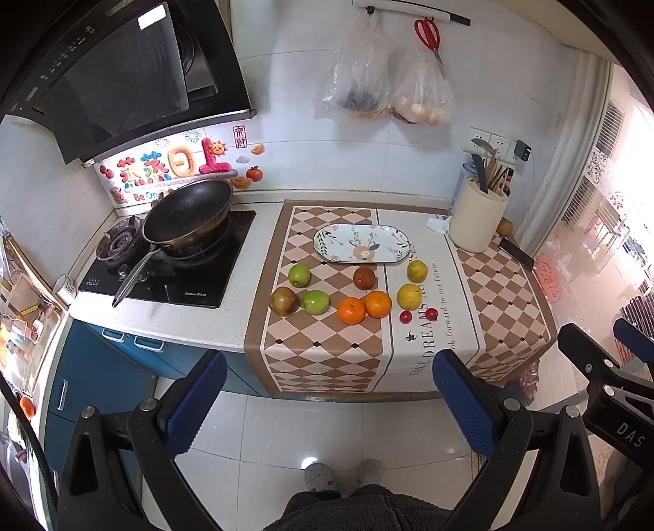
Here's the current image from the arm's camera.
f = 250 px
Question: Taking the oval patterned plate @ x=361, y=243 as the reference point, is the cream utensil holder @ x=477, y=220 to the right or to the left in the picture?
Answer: Right

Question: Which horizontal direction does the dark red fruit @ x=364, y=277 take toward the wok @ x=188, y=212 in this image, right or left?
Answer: Left

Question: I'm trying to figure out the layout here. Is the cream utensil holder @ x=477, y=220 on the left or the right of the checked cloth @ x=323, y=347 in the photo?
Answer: Right

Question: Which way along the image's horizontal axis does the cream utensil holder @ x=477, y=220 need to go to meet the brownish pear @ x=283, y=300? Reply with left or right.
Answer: Left

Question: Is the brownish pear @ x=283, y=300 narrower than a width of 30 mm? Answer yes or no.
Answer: No

